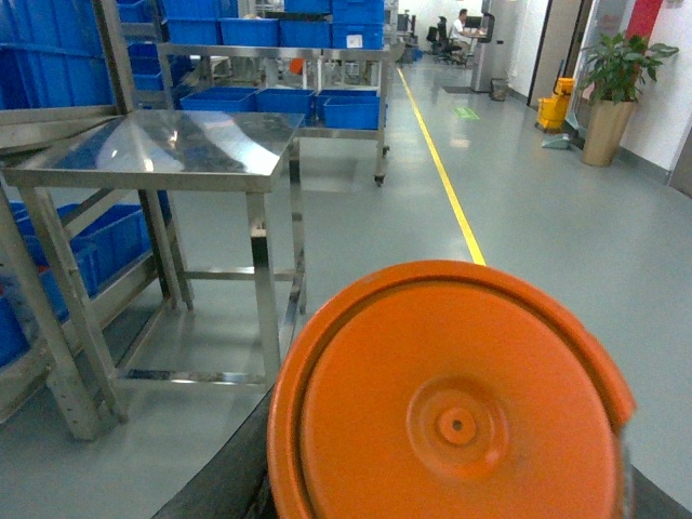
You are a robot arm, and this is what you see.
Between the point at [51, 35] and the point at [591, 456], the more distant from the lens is the point at [51, 35].
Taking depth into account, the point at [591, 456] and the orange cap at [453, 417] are 21 millimetres apart.
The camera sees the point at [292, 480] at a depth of 64 millimetres.
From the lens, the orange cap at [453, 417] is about 69 millimetres away.
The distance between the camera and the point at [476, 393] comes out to 69 millimetres.
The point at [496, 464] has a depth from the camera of 67 millimetres.
